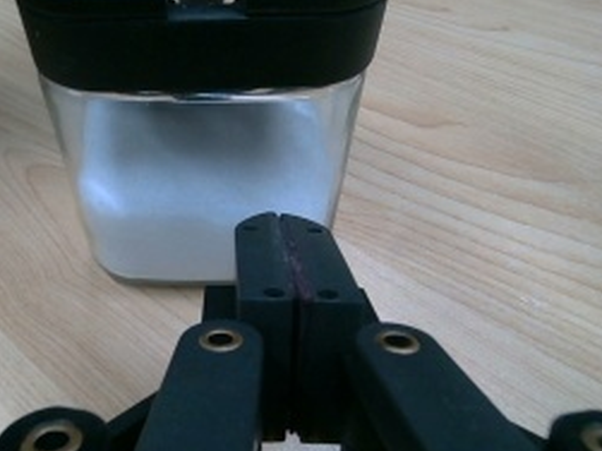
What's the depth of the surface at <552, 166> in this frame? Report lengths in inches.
8.1
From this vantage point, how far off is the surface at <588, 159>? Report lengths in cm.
21.1
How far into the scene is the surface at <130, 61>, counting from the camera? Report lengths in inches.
3.7
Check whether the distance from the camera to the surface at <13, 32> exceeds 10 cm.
yes
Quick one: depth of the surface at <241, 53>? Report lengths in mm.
98
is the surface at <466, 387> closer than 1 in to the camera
no
